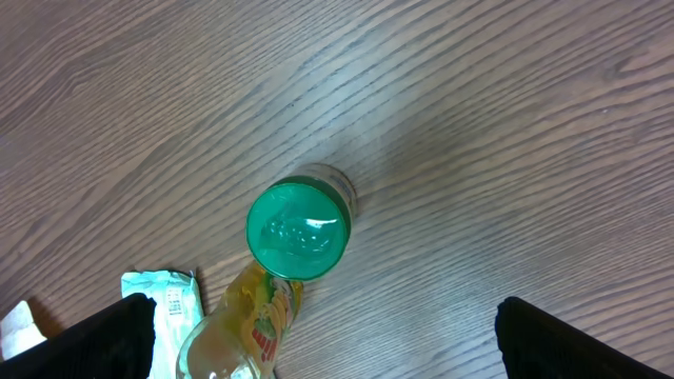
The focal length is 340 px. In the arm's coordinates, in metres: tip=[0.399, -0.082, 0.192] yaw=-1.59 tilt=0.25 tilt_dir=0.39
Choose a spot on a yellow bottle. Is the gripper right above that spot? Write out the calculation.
Yellow bottle: at (233, 342)
Going straight down, the gripper lands at: (358, 182)
Error right in the picture ≈ -0.073 m
Error up in the picture ≈ -0.085 m
Picture right, in the arm's axes = (cos(yaw), sin(yaw)) = (cos(-1.59), sin(-1.59)) = (-0.019, -1.000)
Picture up, in the arm's axes = (-sin(yaw), cos(yaw)) = (1.000, -0.019)
Move = error right * picture right + error up * picture up = -0.073 * (-0.019, -1.000) + (-0.085) * (1.000, -0.019) = (-0.084, 0.075) m
Target = tip + move = (0.399, -0.082) + (-0.084, 0.075) = (0.315, -0.007) m
Distance to move = sqrt((-0.084)^2 + 0.075^2) = 0.113 m
Lined up (within 0.02 m)? 0.113 >= 0.02, so no
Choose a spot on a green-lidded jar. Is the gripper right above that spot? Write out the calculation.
Green-lidded jar: at (302, 212)
Going straight down, the gripper lands at: (358, 182)
Error right in the picture ≈ -0.031 m
Error up in the picture ≈ -0.005 m
Picture right, in the arm's axes = (cos(yaw), sin(yaw)) = (cos(-1.59), sin(-1.59)) = (-0.019, -1.000)
Picture up, in the arm's axes = (-sin(yaw), cos(yaw)) = (1.000, -0.019)
Move = error right * picture right + error up * picture up = -0.031 * (-0.019, -1.000) + (-0.005) * (1.000, -0.019) = (-0.004, 0.031) m
Target = tip + move = (0.399, -0.082) + (-0.004, 0.031) = (0.395, -0.051) m
Distance to move = sqrt((-0.004)^2 + 0.031^2) = 0.031 m
Lined up (within 0.02 m)? 0.031 >= 0.02, so no
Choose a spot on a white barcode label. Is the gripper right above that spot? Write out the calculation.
White barcode label: at (174, 294)
Going straight down, the gripper lands at: (358, 182)
Error right in the picture ≈ -0.163 m
Error up in the picture ≈ -0.104 m
Picture right, in the arm's axes = (cos(yaw), sin(yaw)) = (cos(-1.59), sin(-1.59)) = (-0.019, -1.000)
Picture up, in the arm's axes = (-sin(yaw), cos(yaw)) = (1.000, -0.019)
Move = error right * picture right + error up * picture up = -0.163 * (-0.019, -1.000) + (-0.104) * (1.000, -0.019) = (-0.101, 0.165) m
Target = tip + move = (0.399, -0.082) + (-0.101, 0.165) = (0.298, 0.083) m
Distance to move = sqrt((-0.101)^2 + 0.165^2) = 0.193 m
Lined up (within 0.02 m)? 0.193 >= 0.02, so no
